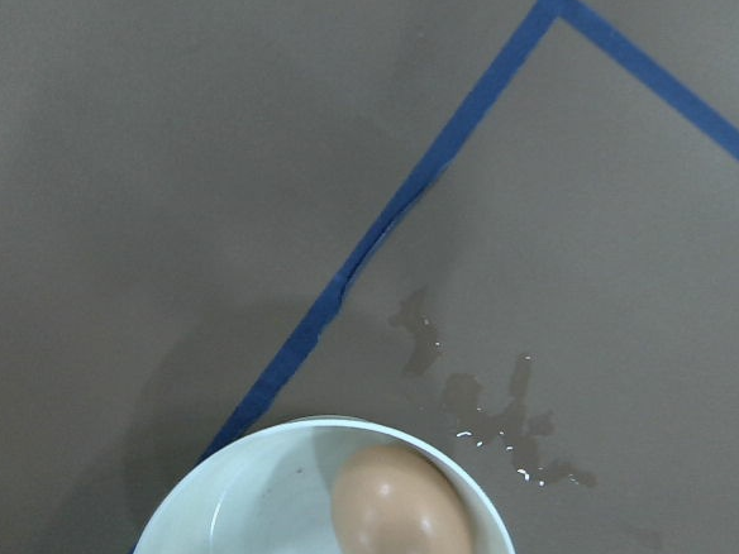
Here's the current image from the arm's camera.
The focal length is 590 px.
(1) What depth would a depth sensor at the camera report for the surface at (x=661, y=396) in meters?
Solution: Estimated at 0.235 meters.
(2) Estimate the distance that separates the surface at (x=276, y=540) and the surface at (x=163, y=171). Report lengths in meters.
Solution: Best guess: 0.146 meters.
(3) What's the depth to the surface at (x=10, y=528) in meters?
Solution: The depth is 0.221 meters.
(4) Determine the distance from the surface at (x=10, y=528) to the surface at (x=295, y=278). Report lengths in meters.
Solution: ~0.142 meters
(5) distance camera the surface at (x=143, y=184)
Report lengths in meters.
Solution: About 0.219 meters.
